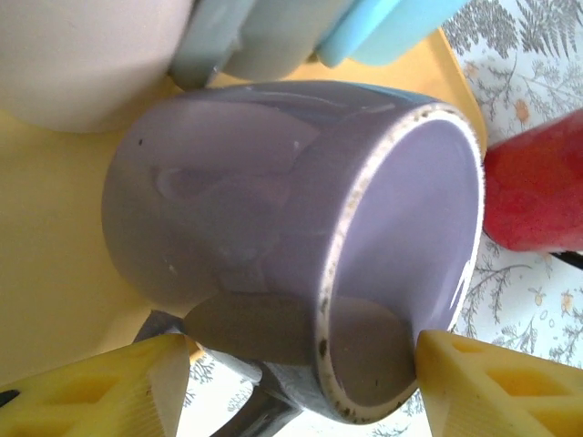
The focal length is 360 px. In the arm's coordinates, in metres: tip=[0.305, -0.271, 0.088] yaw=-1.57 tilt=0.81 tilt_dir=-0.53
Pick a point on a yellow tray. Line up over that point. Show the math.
Yellow tray: pixel (67, 309)
Spot straight below the gripper: (224, 330)
Error right in the image ≈ -0.060 m
Error up in the image ≈ 0.010 m
Image right, in the arm's axes = (cos(yaw), sin(yaw)) = (cos(-1.57), sin(-1.57)) = (0.001, -1.000)
Image up, in the arm's axes = (-sin(yaw), cos(yaw)) = (1.000, 0.001)
Move = error right × image right + error up × image up = -0.060 × (0.001, -1.000) + 0.010 × (1.000, 0.001) = (0.010, 0.060) m
Goal = tip + move = (0.305, -0.271) + (0.010, 0.060) = (0.315, -0.211) m
Distance to move = √(0.010² + 0.060²) = 0.061 m
Lined up before moving (within 0.02 m)? 0.061 ≥ 0.02, so no
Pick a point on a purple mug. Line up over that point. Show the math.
Purple mug: pixel (302, 216)
Spot straight below the gripper: (224, 330)
Error right in the image ≈ -0.017 m, ignoring height (the point only appears right of the landing spot because of the viewpoint)
Error up in the image ≈ 0.027 m
Image right, in the arm's axes = (cos(yaw), sin(yaw)) = (cos(-1.57), sin(-1.57)) = (0.001, -1.000)
Image up, in the arm's axes = (-sin(yaw), cos(yaw)) = (1.000, 0.001)
Move = error right × image right + error up × image up = -0.017 × (0.001, -1.000) + 0.027 × (1.000, 0.001) = (0.027, 0.017) m
Goal = tip + move = (0.305, -0.271) + (0.027, 0.017) = (0.332, -0.254) m
Distance to move = √(0.027² + 0.017²) = 0.032 m
Lined up before moving (within 0.02 m)? 0.032 ≥ 0.02, so no
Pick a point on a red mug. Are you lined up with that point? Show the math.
Red mug: pixel (535, 167)
Spot straight below the gripper: (224, 330)
Error right in the image ≈ 0.172 m
Error up in the image ≈ 0.087 m
Image right, in the arm's axes = (cos(yaw), sin(yaw)) = (cos(-1.57), sin(-1.57)) = (0.001, -1.000)
Image up, in the arm's axes = (-sin(yaw), cos(yaw)) = (1.000, 0.001)
Move = error right × image right + error up × image up = 0.172 × (0.001, -1.000) + 0.087 × (1.000, 0.001) = (0.087, -0.172) m
Goal = tip + move = (0.305, -0.271) + (0.087, -0.172) = (0.392, -0.443) m
Distance to move = √(0.087² + (-0.172)²) = 0.193 m
Lined up (within 0.02 m)? 0.193 ≥ 0.02, so no
